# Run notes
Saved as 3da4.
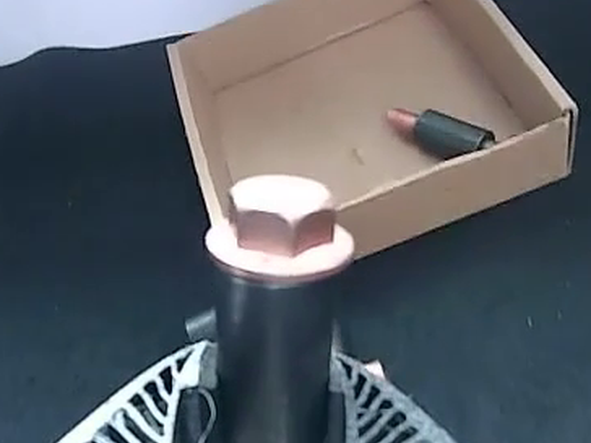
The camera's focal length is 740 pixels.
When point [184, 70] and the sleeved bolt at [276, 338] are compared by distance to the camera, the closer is the sleeved bolt at [276, 338].
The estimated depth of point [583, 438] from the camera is 0.27 meters.
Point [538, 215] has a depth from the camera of 0.33 meters.
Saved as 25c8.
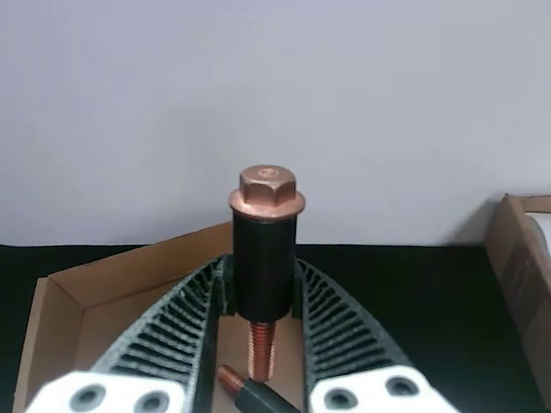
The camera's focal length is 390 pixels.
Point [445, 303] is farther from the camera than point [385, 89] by 0.04 meters.
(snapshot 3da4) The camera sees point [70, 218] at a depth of 0.43 meters.
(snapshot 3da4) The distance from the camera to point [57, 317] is 0.39 meters.
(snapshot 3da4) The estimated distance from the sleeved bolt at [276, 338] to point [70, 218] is 0.34 meters.
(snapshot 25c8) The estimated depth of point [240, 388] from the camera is 0.23 meters.
